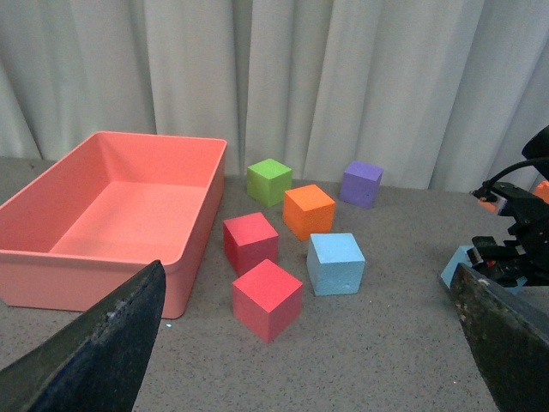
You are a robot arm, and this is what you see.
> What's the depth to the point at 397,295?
Roughly 18.4 inches
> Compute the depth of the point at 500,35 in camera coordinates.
Roughly 22.2 inches
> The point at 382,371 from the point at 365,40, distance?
Roughly 19.6 inches
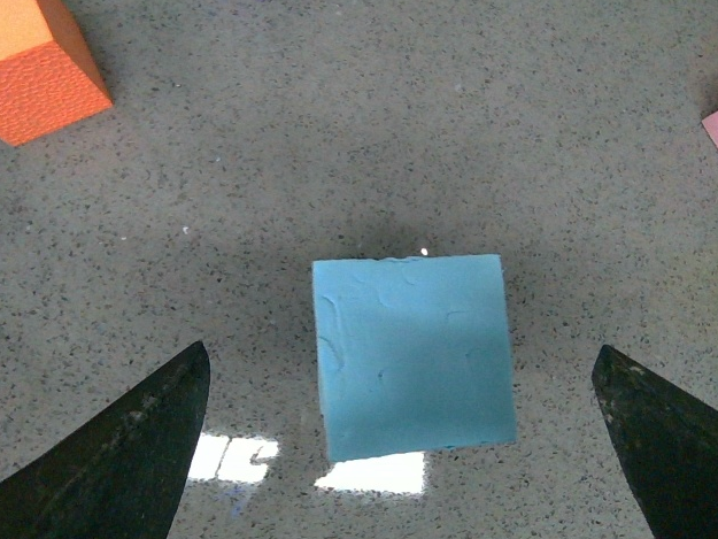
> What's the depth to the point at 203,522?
Roughly 8.9 inches
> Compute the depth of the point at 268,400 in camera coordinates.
Roughly 9.4 inches
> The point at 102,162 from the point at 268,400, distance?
Roughly 6.2 inches
